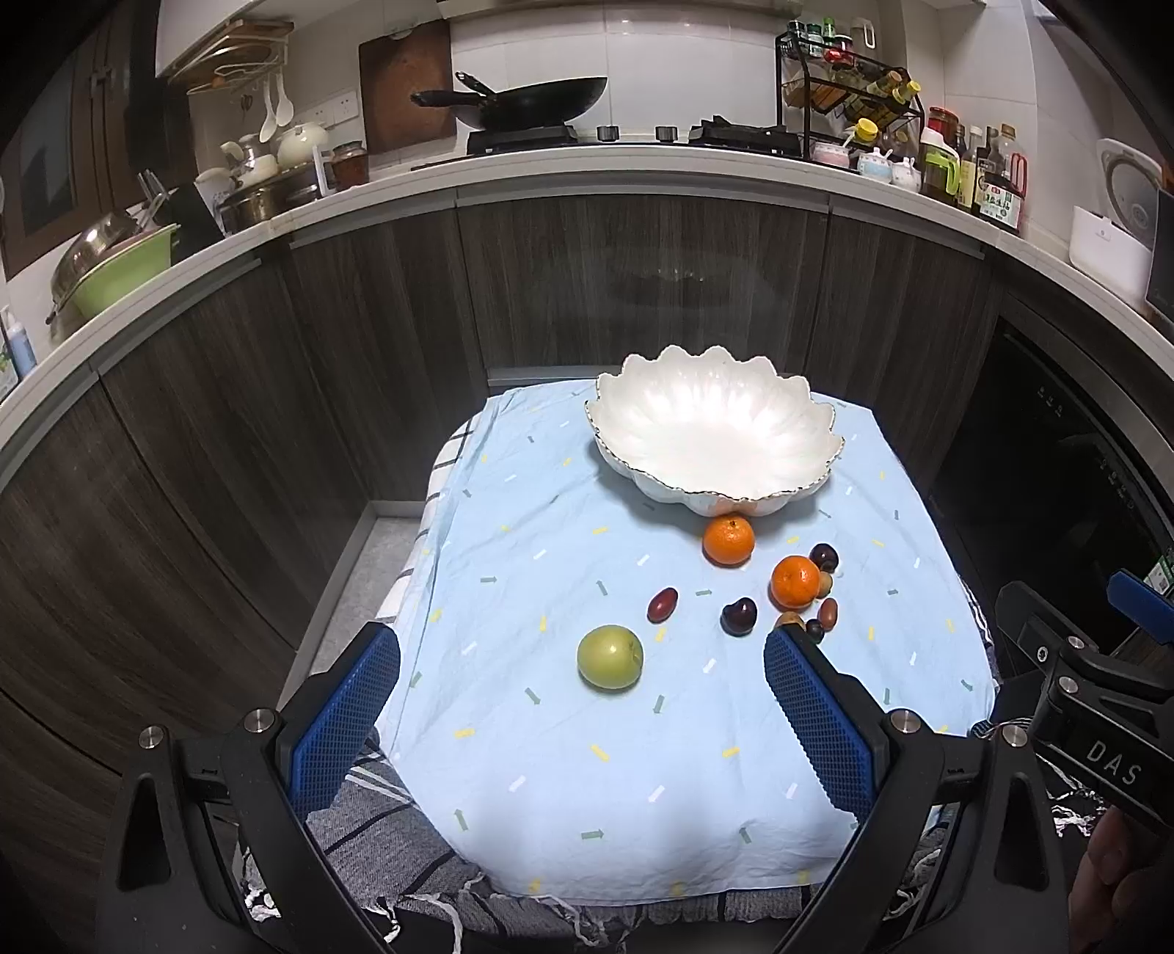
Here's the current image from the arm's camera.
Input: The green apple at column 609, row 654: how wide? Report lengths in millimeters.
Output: I'd estimate 48 mm.
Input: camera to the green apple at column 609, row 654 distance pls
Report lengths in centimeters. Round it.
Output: About 30 cm.
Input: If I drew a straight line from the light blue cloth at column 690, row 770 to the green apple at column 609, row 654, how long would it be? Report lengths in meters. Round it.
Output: It's about 0.10 m.
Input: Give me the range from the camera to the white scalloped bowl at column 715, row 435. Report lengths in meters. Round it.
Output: Close to 0.54 m.
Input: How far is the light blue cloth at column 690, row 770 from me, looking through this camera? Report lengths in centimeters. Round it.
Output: Roughly 27 cm from the viewpoint.
